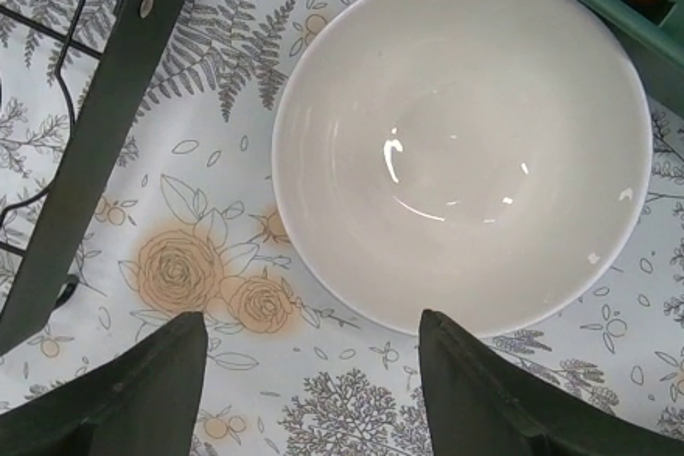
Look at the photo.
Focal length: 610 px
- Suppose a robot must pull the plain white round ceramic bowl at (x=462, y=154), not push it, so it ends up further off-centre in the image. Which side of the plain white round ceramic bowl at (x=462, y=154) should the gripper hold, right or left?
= right
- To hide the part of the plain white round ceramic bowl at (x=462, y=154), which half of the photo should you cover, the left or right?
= right
